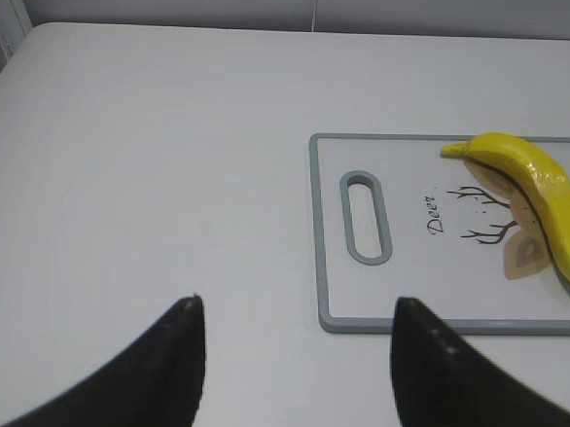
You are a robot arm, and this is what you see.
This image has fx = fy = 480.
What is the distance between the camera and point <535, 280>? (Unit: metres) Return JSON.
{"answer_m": 0.402}

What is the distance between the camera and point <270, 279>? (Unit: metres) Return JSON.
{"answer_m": 0.403}

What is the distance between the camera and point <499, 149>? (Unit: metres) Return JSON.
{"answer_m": 0.471}

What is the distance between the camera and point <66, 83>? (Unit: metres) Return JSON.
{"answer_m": 0.583}

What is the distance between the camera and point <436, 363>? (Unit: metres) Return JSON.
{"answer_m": 0.089}

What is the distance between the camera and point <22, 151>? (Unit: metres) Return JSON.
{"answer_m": 0.503}

